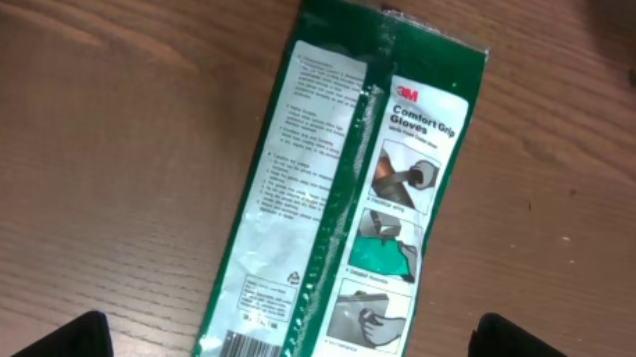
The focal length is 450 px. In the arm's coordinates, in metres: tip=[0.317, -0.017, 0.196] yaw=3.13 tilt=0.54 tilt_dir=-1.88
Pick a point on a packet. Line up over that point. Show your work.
Packet: pixel (299, 353)
Spot straight below the gripper: (234, 248)
Error right in the image ≈ 0.041 m
Error up in the image ≈ -0.067 m
Image right, in the arm's axes = (cos(yaw), sin(yaw)) = (cos(3.13), sin(3.13)) = (-1.000, 0.012)
Image up, in the arm's axes = (-sin(yaw), cos(yaw)) = (-0.012, -1.000)
Move = error right · image right + error up · image up = 0.041 · (-1.000, 0.012) + (-0.067) · (-0.012, -1.000) = (-0.040, 0.067) m
New position = tip + move = (0.317, -0.017) + (-0.040, 0.067) = (0.277, 0.050) m
Length of the move = √((-0.040)² + 0.067²) = 0.078 m
Lined up before moving (within 0.02 m)? 0.078 ≥ 0.02, so no
